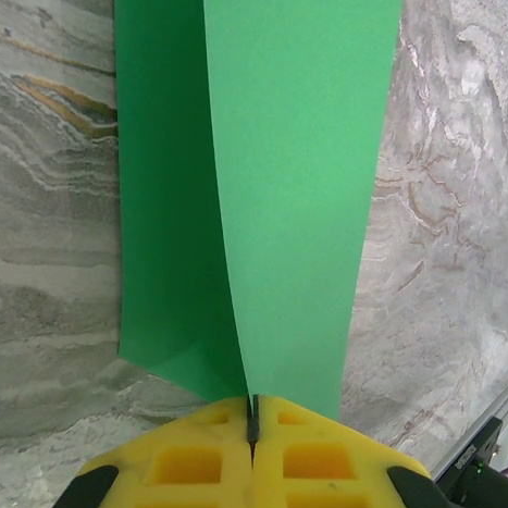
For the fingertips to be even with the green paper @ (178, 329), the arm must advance 16 mm.
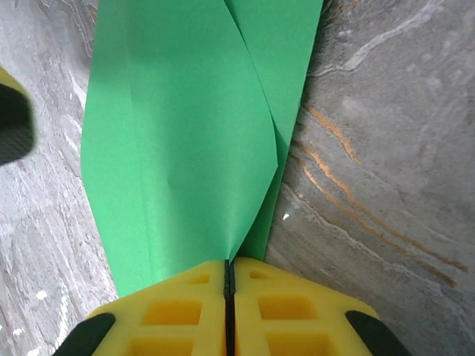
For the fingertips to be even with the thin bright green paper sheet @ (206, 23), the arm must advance 22 mm.
